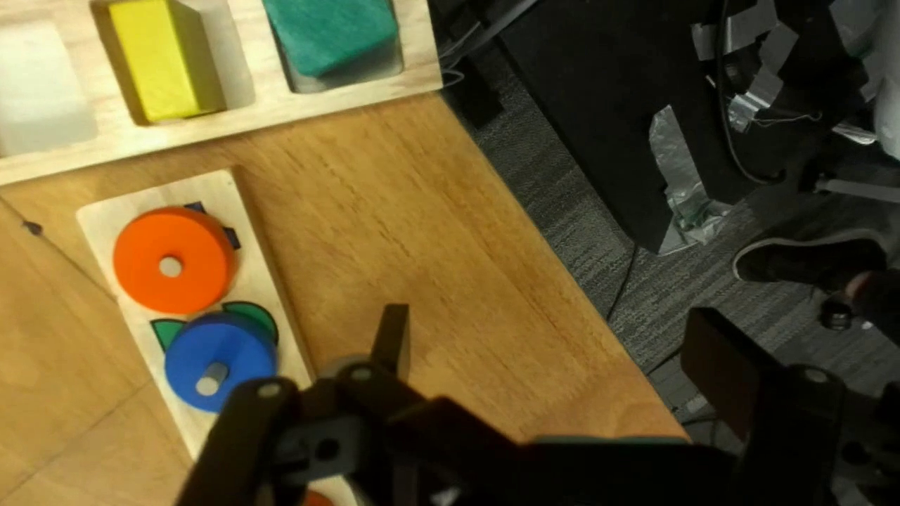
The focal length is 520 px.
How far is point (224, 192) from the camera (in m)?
0.176
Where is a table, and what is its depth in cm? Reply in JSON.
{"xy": [421, 211], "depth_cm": 20.0}
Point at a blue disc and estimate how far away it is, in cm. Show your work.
Pixel: (193, 358)
Edges: (171, 388), (264, 327)
Size in pixels = √((264 − 171)² + (388 − 327)²) = 111 px
Actual size ≈ 3.8 cm
Distance = focal length × actual size ÷ size in pixels = 520 × 3.8 ÷ 111 = 17.8 cm
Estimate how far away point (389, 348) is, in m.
0.129
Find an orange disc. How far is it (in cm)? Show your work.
Pixel: (193, 246)
Edges: (174, 206), (174, 313)
Size in pixels = 313 − 206 = 107 px
Actual size ≈ 3.6 cm
Distance = focal length × actual size ÷ size in pixels = 520 × 3.6 ÷ 107 = 17.5 cm
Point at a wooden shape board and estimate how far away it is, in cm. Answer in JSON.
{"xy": [259, 105], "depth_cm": 17.5}
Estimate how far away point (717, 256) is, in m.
1.113
